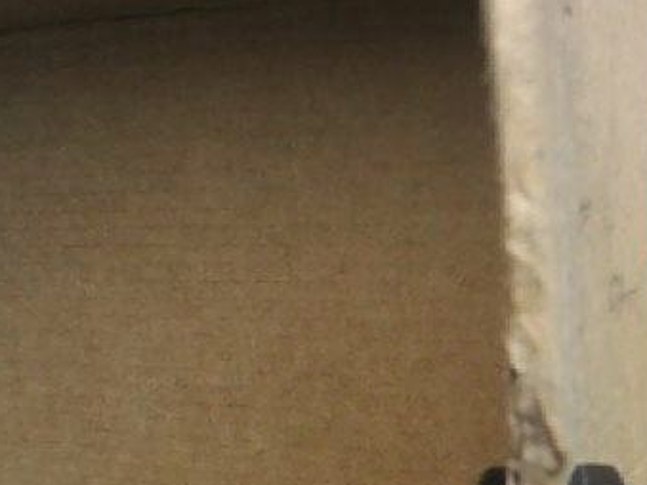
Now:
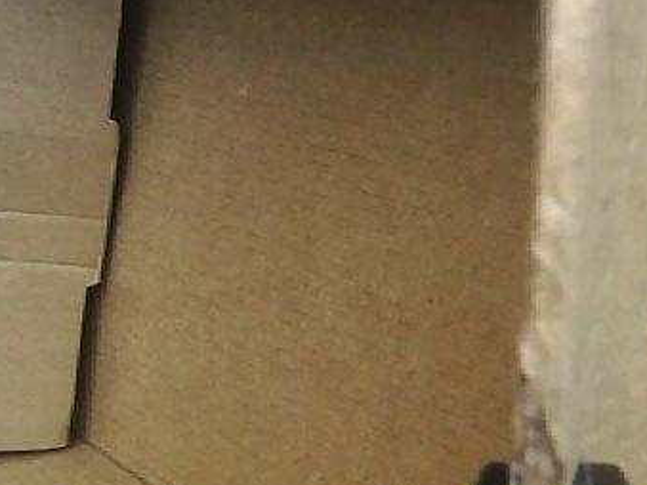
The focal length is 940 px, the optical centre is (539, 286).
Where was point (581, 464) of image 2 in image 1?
moved
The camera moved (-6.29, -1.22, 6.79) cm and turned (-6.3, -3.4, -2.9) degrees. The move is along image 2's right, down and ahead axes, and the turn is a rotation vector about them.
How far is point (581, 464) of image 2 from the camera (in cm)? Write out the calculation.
In image 1: it moved, so can't triangulate
Depth by eye ≈ 11.6 cm
